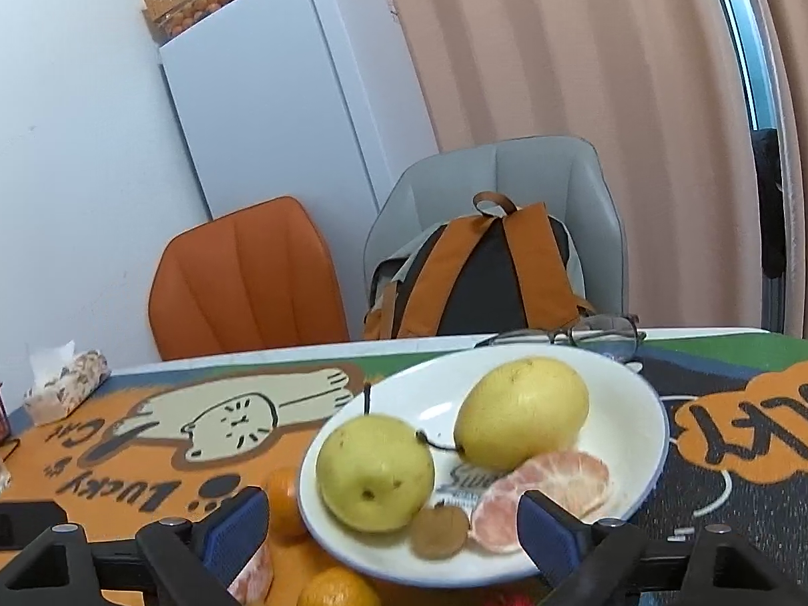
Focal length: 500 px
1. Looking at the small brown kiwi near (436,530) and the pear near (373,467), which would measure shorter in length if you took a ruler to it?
small brown kiwi
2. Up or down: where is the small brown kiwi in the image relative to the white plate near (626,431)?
down
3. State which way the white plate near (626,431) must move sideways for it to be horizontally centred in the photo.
left
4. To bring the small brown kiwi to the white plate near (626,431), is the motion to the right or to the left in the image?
right
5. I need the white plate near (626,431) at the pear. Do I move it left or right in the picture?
left
